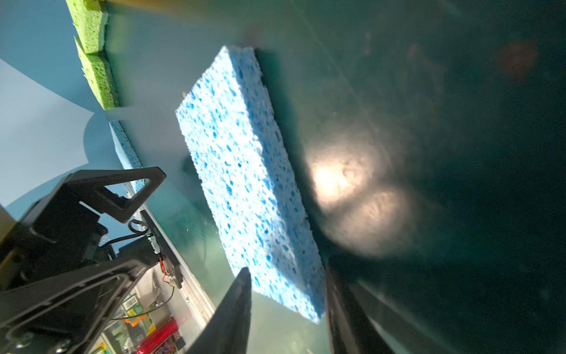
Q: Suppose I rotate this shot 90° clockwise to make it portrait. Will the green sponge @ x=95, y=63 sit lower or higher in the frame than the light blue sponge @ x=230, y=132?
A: higher
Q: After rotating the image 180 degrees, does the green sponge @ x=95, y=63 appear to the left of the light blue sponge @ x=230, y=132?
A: no
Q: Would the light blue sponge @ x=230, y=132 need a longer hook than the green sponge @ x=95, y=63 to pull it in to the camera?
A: no
